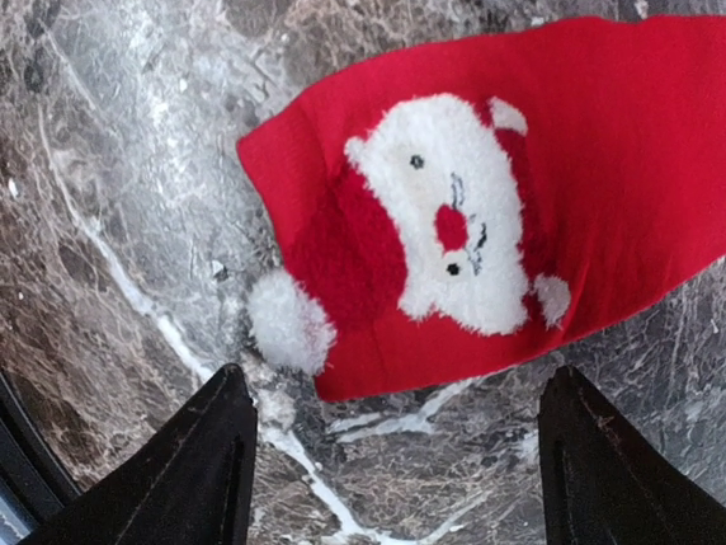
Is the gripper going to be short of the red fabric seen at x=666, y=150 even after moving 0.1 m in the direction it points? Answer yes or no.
No.
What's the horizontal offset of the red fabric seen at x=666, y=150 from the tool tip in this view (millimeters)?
right: 75
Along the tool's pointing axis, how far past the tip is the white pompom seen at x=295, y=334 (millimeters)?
16
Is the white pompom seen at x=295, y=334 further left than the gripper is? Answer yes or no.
Yes.
